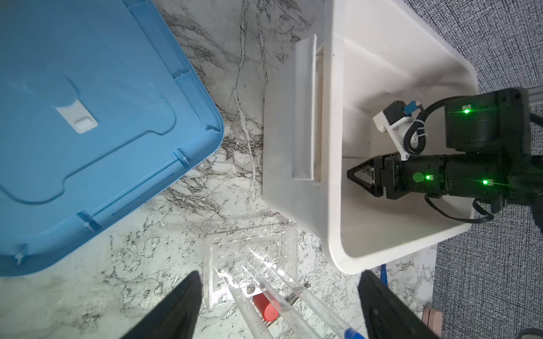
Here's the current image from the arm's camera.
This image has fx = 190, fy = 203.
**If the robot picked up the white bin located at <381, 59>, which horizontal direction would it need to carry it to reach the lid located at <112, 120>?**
Left

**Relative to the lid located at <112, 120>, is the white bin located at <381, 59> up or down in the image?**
Up

